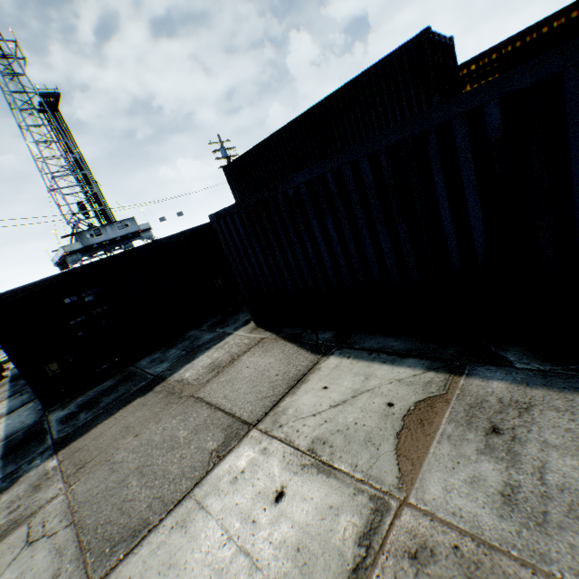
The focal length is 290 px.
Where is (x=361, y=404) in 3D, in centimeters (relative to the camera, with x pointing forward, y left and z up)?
(364, -90, -145)

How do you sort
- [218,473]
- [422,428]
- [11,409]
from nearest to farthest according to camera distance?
[422,428] → [218,473] → [11,409]

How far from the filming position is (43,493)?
4219 mm

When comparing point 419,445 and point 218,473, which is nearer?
point 419,445

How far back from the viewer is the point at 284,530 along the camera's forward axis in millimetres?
2555

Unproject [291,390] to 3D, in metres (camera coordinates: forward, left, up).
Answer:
(4.43, -0.03, -1.54)

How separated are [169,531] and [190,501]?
0.30m

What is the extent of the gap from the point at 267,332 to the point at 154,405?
9.04 feet

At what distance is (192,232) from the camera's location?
33.1 feet

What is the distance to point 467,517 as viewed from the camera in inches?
85.9

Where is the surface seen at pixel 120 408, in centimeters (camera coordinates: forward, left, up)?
(591, 344, -243)

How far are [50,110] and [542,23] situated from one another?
49.1 meters

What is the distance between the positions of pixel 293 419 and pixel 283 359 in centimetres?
165

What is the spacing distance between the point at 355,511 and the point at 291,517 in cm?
59

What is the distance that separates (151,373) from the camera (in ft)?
23.3

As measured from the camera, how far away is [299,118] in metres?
12.9

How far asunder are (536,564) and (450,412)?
1342mm

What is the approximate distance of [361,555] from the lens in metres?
2.19

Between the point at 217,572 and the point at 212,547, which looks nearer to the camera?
the point at 217,572

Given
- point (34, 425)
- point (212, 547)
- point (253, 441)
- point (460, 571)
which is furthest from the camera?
point (34, 425)

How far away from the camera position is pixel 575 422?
8.34 ft

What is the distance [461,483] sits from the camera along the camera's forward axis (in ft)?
7.89

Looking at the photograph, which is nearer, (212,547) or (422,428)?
(212,547)
